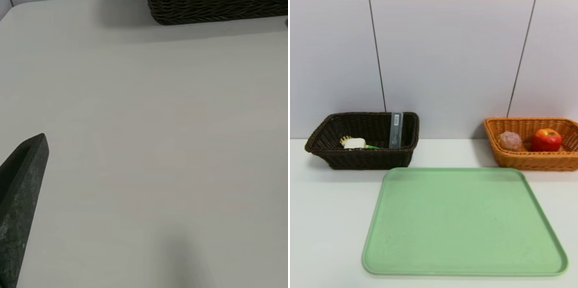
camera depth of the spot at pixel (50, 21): 504mm.
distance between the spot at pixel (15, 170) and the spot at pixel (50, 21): 466mm.
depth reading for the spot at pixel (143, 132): 286mm.
